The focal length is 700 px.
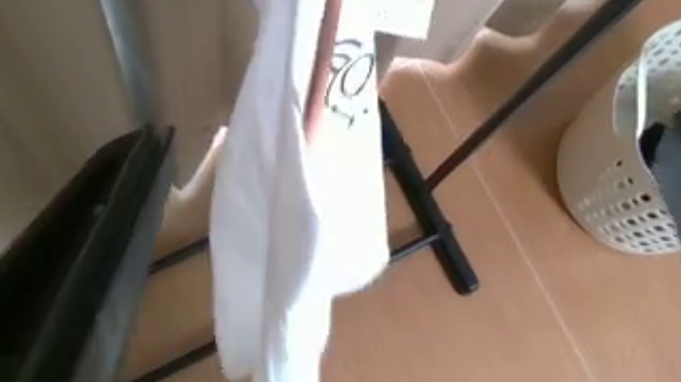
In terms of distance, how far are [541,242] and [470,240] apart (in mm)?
143

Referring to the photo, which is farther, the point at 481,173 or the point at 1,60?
the point at 481,173

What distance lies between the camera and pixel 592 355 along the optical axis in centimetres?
128.0

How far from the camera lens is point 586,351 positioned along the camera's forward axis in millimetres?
1278

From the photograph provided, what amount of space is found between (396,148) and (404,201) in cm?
10.2

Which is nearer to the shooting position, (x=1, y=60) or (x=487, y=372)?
(x=1, y=60)

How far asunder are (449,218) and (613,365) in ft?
1.350

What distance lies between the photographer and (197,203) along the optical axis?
4.096 feet

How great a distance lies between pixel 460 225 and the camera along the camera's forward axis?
4.287 feet

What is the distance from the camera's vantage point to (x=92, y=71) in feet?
2.597

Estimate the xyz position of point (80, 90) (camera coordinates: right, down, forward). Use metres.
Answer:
(-0.309, -0.119, 0.826)

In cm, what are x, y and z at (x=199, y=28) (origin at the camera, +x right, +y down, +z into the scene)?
(-17.3, -19.9, 84.8)

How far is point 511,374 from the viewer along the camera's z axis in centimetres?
123.7

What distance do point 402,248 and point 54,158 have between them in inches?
23.49

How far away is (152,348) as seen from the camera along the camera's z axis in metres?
1.156

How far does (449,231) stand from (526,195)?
204 mm

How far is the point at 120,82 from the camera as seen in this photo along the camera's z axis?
82.7 centimetres

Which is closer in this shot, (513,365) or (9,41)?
(9,41)

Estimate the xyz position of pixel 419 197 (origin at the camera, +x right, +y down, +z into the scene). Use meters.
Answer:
(0.144, 0.012, 1.266)

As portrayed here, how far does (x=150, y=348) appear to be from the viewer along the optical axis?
3.790 ft

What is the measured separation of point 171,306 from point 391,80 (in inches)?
23.61
